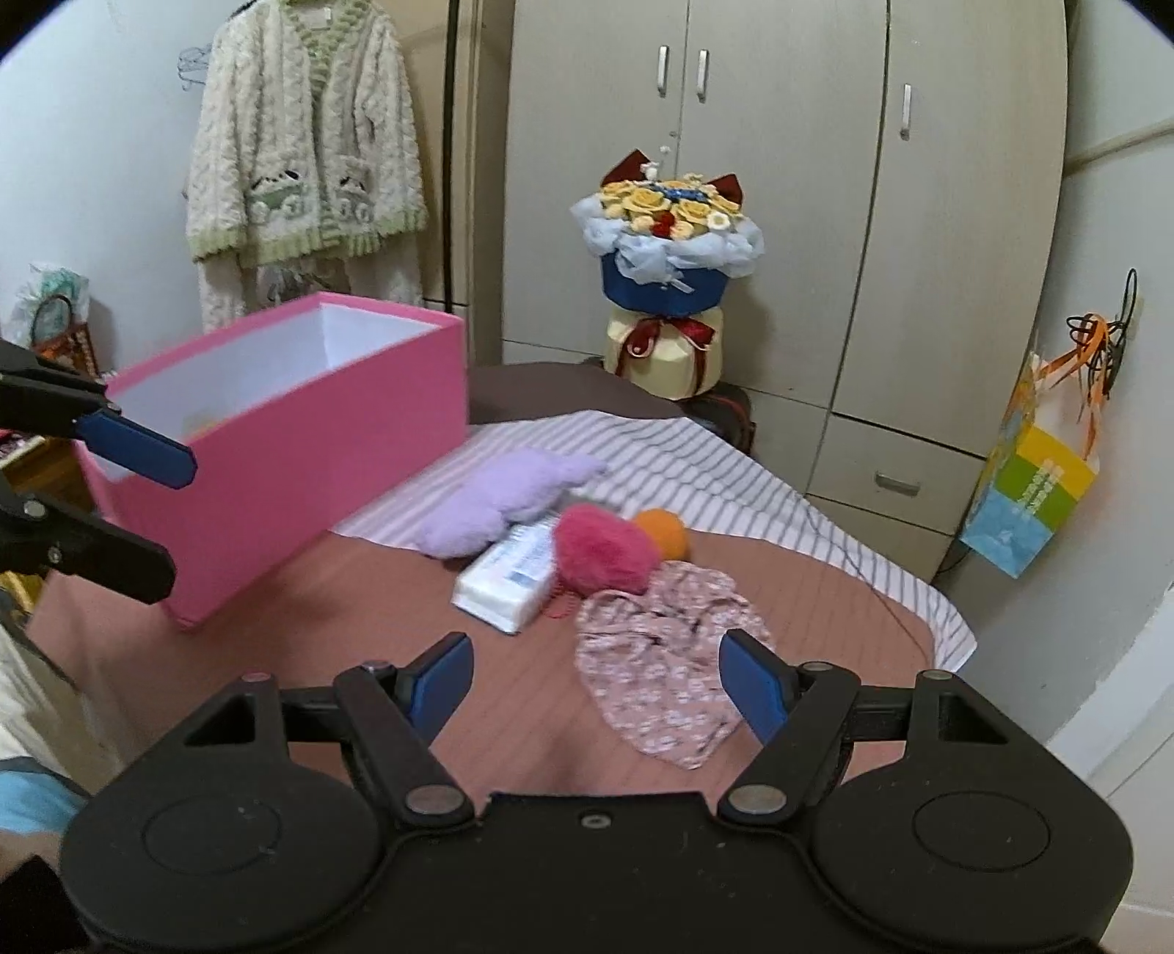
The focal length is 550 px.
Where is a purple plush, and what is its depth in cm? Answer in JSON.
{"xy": [507, 499], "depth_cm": 31.6}
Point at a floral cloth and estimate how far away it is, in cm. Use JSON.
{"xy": [661, 676], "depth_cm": 23.9}
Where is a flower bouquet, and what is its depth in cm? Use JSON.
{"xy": [668, 257], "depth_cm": 66.2}
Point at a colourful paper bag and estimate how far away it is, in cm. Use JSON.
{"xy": [1028, 484], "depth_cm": 47.0}
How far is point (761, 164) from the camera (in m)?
0.75
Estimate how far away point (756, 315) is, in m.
0.90
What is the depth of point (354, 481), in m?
0.35
